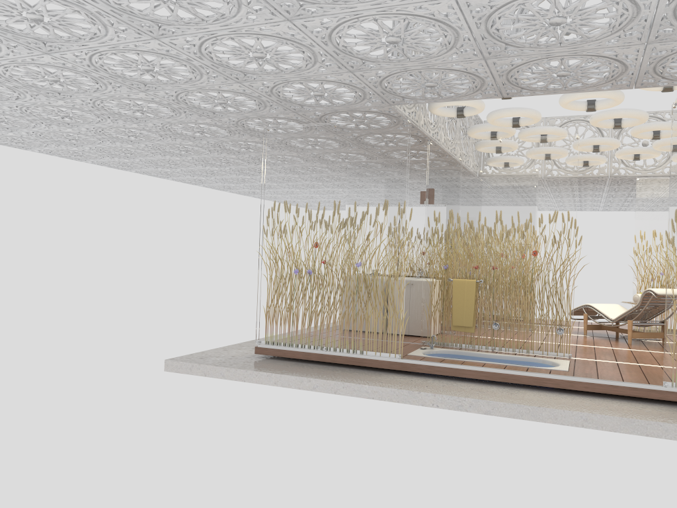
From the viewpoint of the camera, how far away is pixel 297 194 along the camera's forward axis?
22.4 feet

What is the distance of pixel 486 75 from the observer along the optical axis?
538cm

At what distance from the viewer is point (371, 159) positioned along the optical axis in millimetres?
6492

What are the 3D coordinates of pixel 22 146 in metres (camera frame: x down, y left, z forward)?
(-1.86, 5.48, 10.16)

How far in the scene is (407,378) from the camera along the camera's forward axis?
20.1ft

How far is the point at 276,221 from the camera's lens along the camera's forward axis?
22.8 feet

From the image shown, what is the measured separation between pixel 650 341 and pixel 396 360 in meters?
4.62

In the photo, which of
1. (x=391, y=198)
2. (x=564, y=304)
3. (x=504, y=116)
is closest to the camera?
(x=391, y=198)

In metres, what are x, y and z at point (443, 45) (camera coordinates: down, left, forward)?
(-1.67, -0.85, 4.70)

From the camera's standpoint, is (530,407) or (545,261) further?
(545,261)

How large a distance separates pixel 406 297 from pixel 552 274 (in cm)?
212

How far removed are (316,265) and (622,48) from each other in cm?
371

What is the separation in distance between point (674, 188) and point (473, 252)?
245cm

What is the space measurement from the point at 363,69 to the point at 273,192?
2.13 m

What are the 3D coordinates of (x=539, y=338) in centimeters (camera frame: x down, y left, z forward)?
(101, -239, 696)

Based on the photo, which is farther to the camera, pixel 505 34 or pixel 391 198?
pixel 391 198

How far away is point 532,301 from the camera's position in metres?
7.00

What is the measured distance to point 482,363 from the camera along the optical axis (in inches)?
247

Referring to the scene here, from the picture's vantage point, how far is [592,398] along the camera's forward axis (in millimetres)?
5530

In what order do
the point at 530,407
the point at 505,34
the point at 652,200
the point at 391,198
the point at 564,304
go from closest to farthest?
the point at 505,34 → the point at 530,407 → the point at 391,198 → the point at 564,304 → the point at 652,200

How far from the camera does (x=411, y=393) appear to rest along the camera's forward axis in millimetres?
5573

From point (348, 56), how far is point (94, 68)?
2484mm

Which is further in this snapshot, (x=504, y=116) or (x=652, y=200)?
(x=652, y=200)
